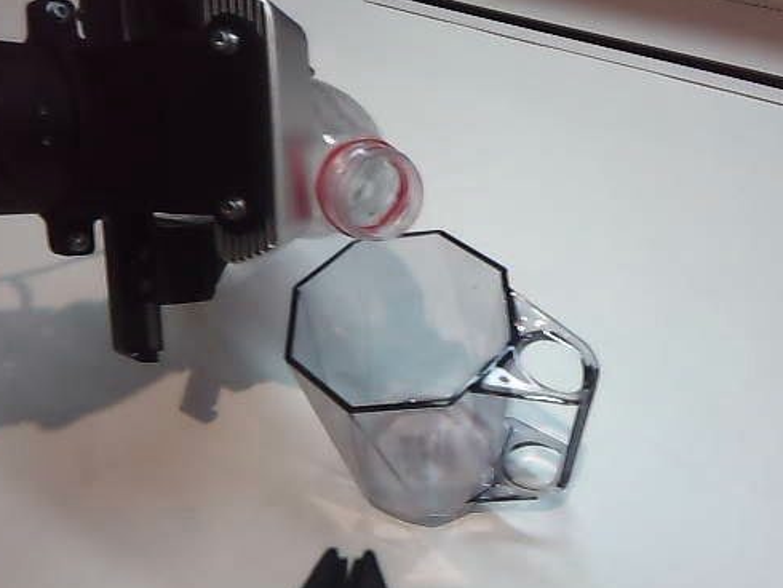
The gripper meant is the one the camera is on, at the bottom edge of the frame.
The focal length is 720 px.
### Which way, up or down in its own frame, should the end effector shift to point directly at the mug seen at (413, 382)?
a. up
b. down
b

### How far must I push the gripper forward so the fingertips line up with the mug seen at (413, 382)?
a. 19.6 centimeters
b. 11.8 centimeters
a

